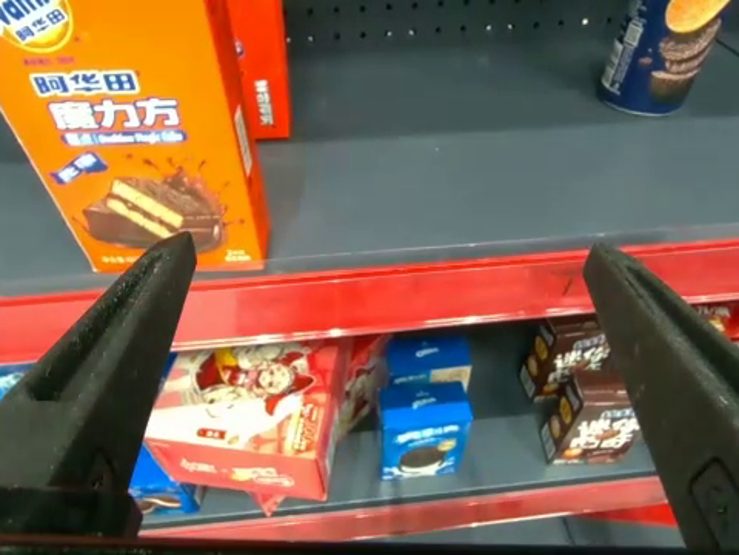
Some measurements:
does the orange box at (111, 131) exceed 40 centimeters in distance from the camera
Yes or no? no
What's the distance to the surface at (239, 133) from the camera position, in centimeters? Its depth is about 21.8 centimeters.
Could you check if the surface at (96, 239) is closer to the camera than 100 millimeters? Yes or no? no
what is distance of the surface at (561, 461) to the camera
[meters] The depth is 0.592 meters.
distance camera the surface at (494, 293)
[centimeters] Roughly 28.7 centimeters.
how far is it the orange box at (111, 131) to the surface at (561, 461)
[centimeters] About 57.8 centimeters.
